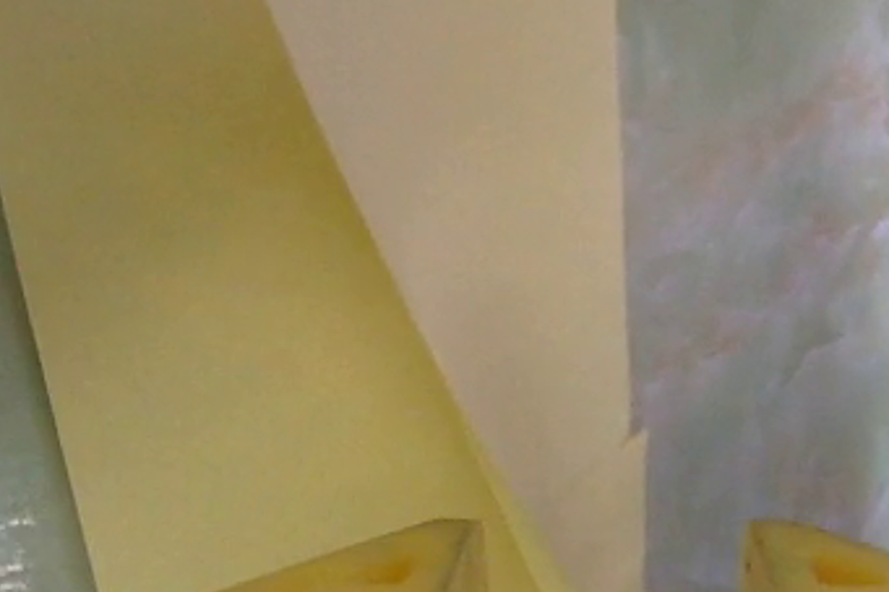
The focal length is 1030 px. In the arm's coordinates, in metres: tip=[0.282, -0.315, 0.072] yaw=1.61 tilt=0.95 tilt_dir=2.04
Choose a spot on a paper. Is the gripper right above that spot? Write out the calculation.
Paper: pixel (254, 410)
Going straight down, the gripper lands at: (257, 366)
Error right in the picture ≈ 0.000 m
Error up in the picture ≈ -0.006 m
Picture right, in the arm's axes = (cos(yaw), sin(yaw)) = (cos(1.61), sin(1.61)) = (-0.039, 0.999)
Picture up, in the arm's axes = (-sin(yaw), cos(yaw)) = (-0.999, -0.039)
Move = error right * picture right + error up * picture up = 0.000 * (-0.039, 0.999) + (-0.006) * (-0.999, -0.039) = (0.006, 0.000) m
Goal = tip + move = (0.282, -0.315) + (0.006, 0.000) = (0.288, -0.315) m
Distance to move = sqrt(0.006^2 + 0.000^2) = 0.006 m
Lined up (within 0.02 m)? 0.006 < 0.02, so yes
